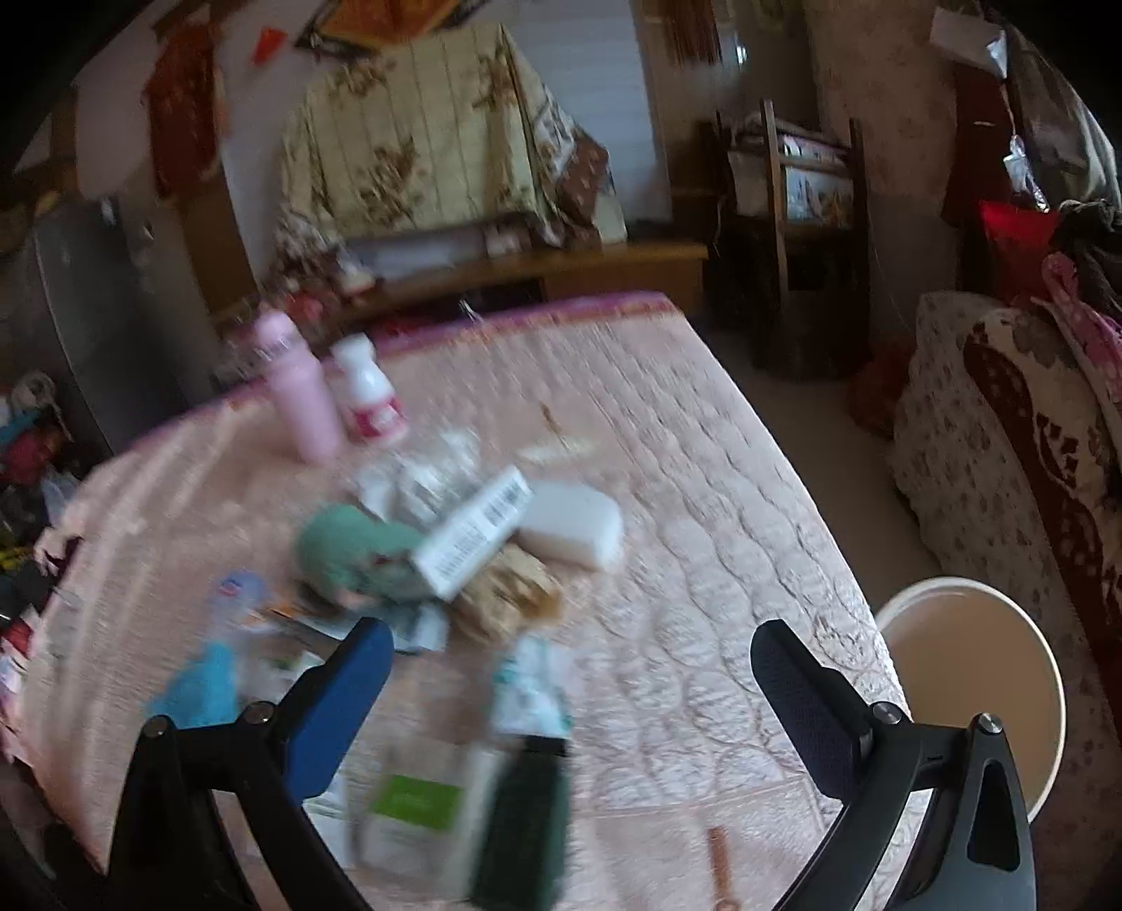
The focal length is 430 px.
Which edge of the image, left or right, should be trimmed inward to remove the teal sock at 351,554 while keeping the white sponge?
Left
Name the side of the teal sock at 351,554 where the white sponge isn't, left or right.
Left
